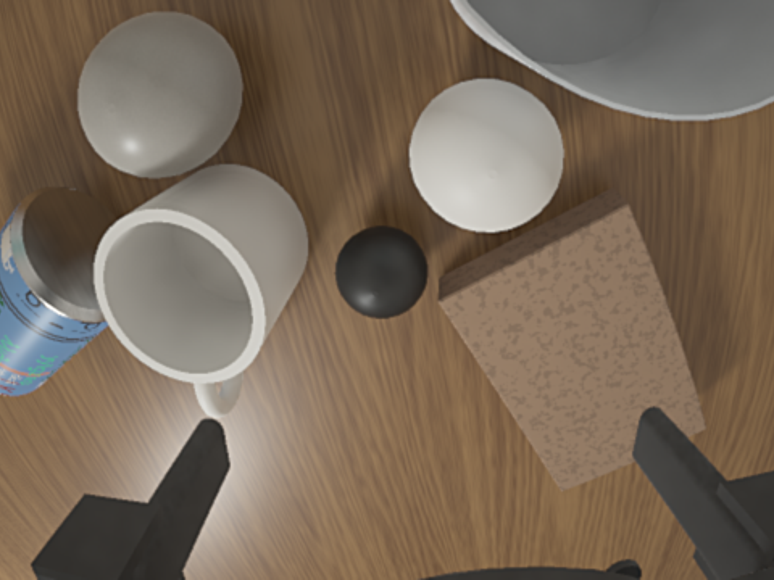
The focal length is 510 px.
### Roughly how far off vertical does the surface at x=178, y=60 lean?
40 degrees.

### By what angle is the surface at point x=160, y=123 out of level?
34 degrees.

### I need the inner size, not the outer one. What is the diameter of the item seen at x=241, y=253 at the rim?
6.7 centimeters.

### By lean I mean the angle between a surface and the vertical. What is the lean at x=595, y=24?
90 degrees.

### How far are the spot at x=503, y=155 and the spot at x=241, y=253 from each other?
9.4 centimeters.

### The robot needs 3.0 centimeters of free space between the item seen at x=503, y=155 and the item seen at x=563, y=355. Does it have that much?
No.

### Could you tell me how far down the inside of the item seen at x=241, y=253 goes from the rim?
6.2 centimeters.

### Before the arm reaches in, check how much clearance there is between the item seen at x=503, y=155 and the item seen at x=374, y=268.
2.0 centimeters.

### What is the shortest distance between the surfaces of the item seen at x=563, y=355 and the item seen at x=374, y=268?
0.7 centimeters.

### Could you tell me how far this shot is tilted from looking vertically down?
28 degrees.

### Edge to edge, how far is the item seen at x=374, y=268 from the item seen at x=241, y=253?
1.8 centimeters.

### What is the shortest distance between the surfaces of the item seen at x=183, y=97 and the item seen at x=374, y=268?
6.5 centimeters.

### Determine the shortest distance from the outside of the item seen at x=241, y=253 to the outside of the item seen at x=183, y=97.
0.5 centimeters.

